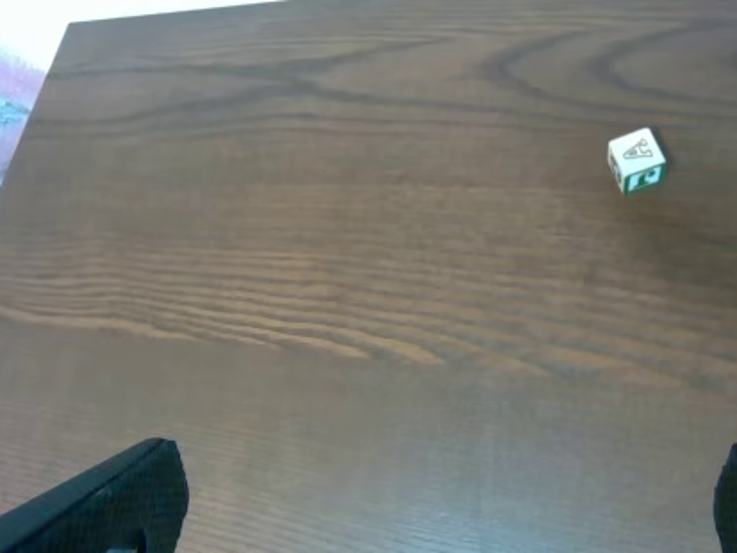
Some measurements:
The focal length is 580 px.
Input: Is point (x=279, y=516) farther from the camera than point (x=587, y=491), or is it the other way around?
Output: Point (x=279, y=516).
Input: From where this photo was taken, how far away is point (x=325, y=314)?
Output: 46.3 centimeters.
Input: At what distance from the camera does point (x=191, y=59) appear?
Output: 62.0 centimeters.
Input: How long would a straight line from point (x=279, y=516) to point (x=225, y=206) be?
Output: 26.7 centimeters.
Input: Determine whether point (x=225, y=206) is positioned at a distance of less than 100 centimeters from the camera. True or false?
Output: True.
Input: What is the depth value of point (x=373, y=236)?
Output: 46.9 centimeters.
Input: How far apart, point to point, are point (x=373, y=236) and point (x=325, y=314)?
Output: 7.3 centimeters.
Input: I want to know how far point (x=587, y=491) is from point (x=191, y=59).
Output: 54.9 centimeters.
